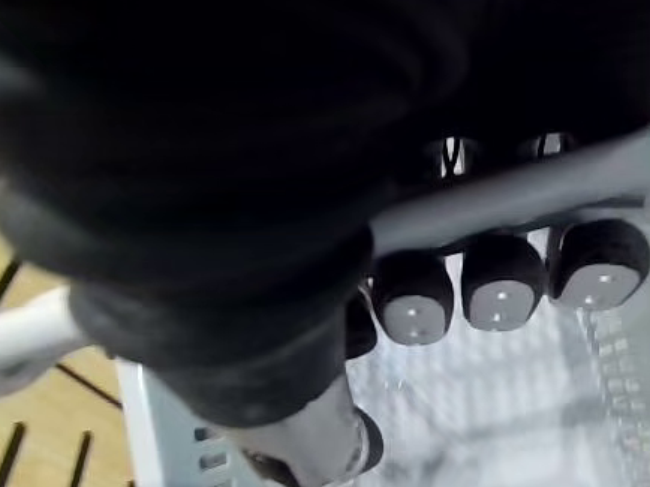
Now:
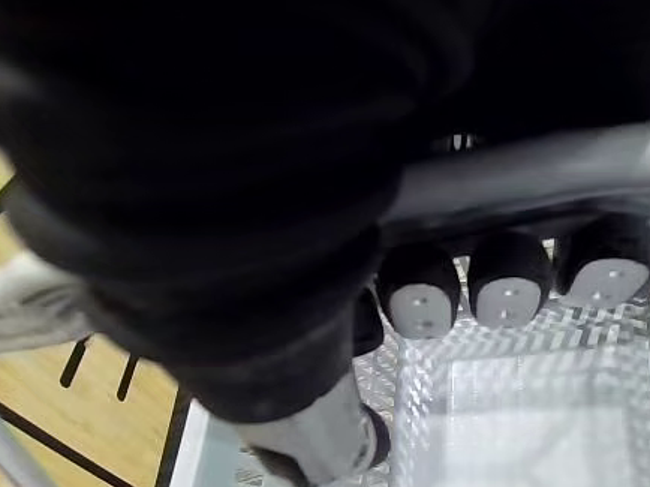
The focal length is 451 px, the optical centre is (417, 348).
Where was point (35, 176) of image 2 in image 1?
on the gripper
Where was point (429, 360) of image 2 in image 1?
hidden
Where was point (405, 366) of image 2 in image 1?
hidden
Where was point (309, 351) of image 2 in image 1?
on the gripper
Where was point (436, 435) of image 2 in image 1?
hidden
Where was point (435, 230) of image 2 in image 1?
on the gripper
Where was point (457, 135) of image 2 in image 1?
on the gripper
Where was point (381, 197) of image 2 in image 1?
on the gripper
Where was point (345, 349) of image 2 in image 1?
on the gripper
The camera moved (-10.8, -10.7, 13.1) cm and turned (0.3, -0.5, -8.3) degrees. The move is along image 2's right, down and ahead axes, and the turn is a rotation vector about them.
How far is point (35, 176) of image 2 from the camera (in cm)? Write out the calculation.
Same point in image 1: it moves with the camera, so can't triangulate
Depth by eye ≈ 4.7 cm
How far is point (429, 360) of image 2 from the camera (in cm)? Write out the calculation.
Same point in image 1: hidden, so can't triangulate
Depth by eye ≈ 41.4 cm
